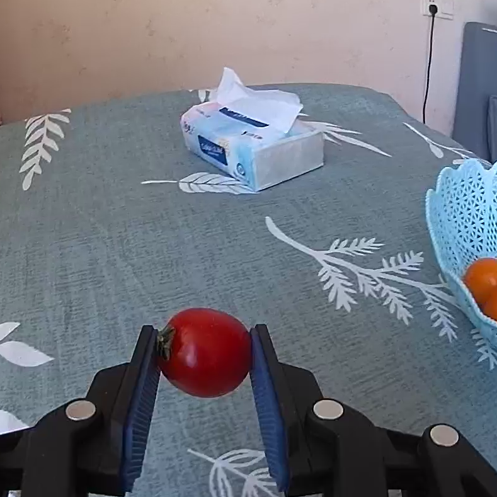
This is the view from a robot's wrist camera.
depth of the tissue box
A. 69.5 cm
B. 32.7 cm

B. 32.7 cm

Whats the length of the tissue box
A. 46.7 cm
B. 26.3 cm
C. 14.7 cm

C. 14.7 cm

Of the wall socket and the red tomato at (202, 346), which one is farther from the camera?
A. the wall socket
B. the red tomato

A. the wall socket

